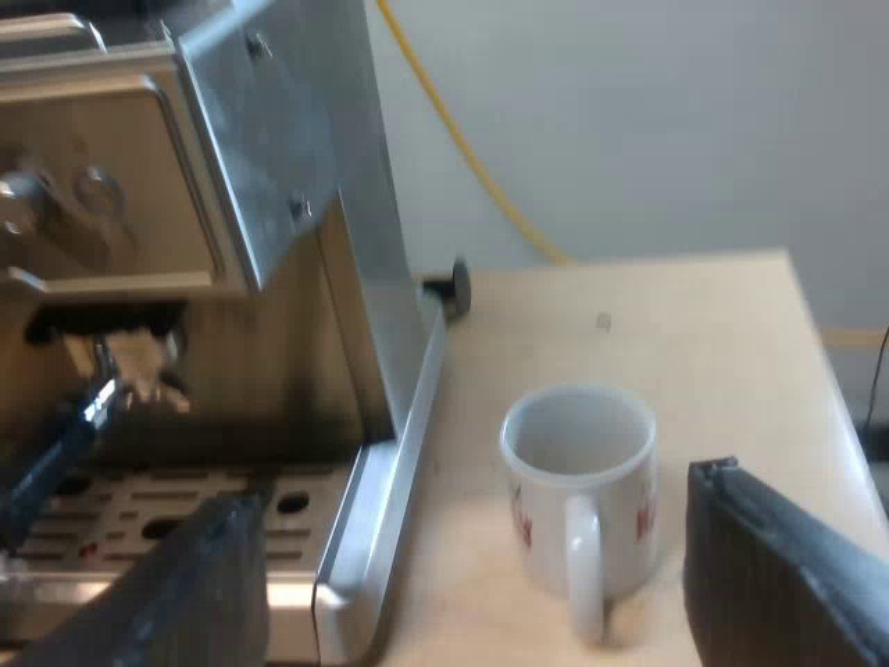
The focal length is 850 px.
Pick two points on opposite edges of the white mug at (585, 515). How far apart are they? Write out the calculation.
Physical span ≈ 7.5 cm
Edge pixels: (514, 519), (657, 511)
Span in pixels = sqrt((657 - 514)^2 + (519 - 511)^2) = 143 px
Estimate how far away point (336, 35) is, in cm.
45.9
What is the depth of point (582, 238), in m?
1.262
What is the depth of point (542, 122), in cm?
117.7
